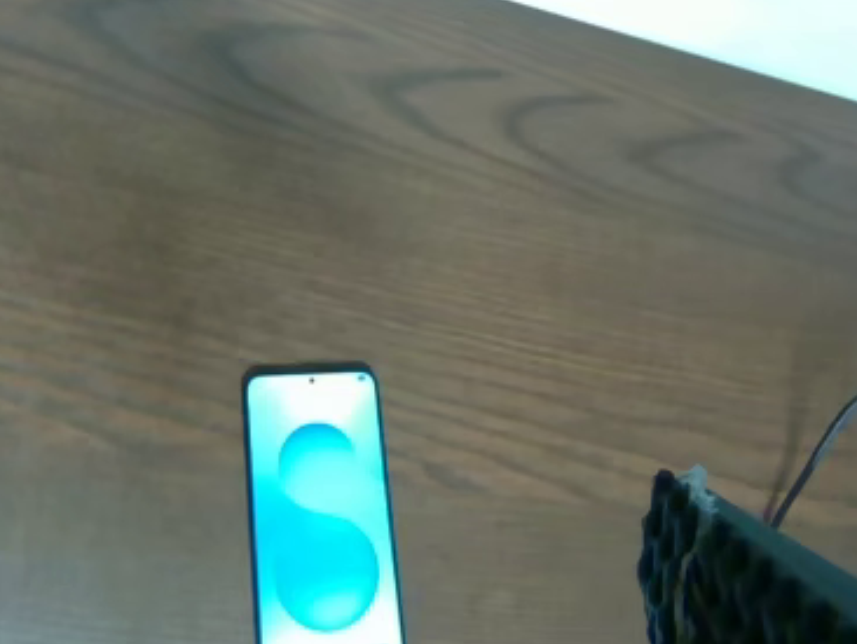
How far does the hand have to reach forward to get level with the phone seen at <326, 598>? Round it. 19 cm
